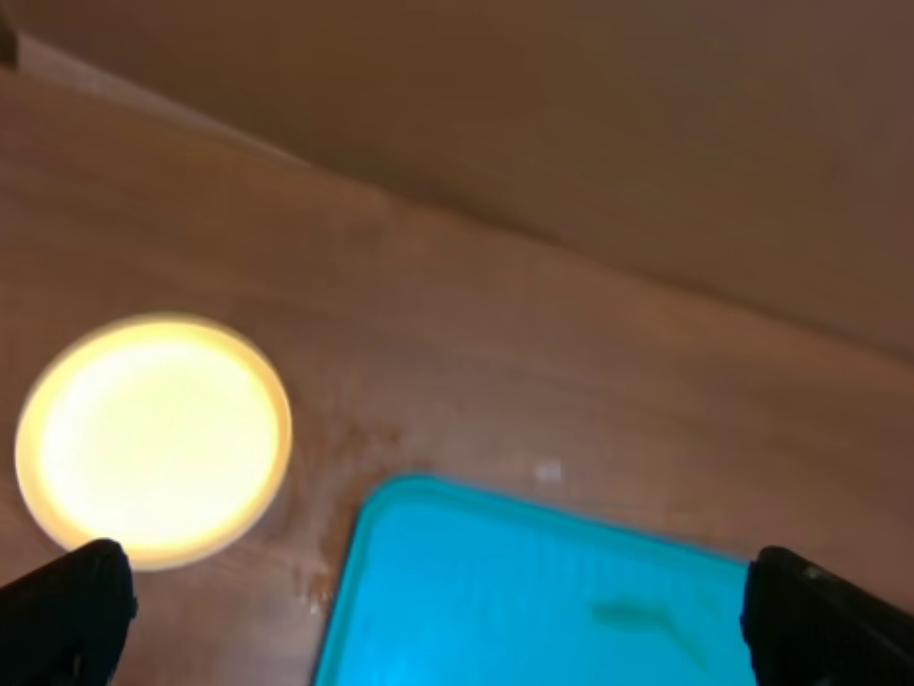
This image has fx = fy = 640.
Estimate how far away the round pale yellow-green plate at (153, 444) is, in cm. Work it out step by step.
True size ≈ 19.0 cm
Opposite edges: (25, 401), (283, 478)
Size in pixels = √((283 − 25)² + (478 − 401)²) = 269 px
Distance from the camera = focal length × true size / size in pixels = 640 × 19.0 / 269 = 45.2 cm
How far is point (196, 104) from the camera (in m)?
0.64
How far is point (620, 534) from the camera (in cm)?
53.3
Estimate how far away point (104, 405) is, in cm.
47.5
